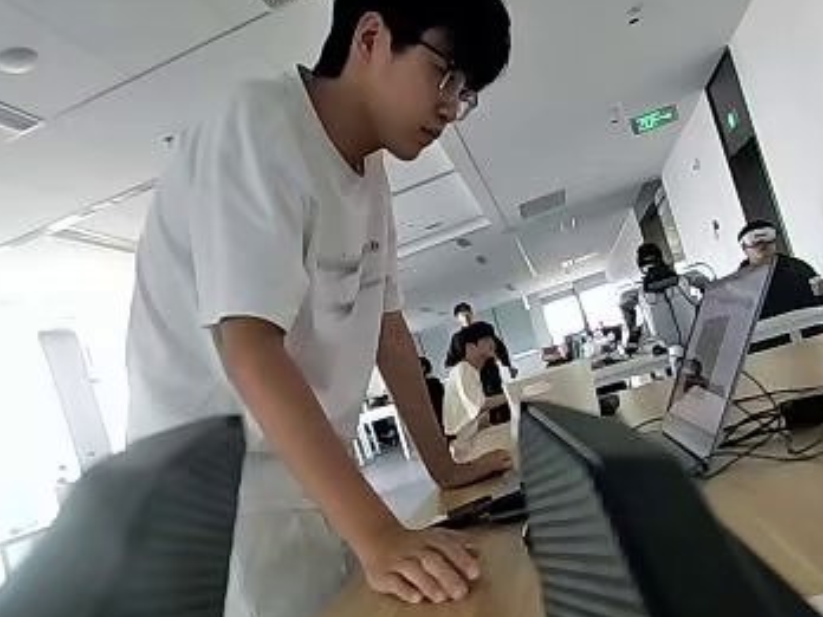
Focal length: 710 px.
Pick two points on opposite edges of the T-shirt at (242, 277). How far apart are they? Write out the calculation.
True span ≈ 33.3 cm
Edge pixels: (141, 241), (379, 326)
Apparent span = √((379 - 141)² + (326 - 241)²) = 253 px
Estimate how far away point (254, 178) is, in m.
0.833
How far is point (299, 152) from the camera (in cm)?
85.7
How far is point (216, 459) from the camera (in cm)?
9.2
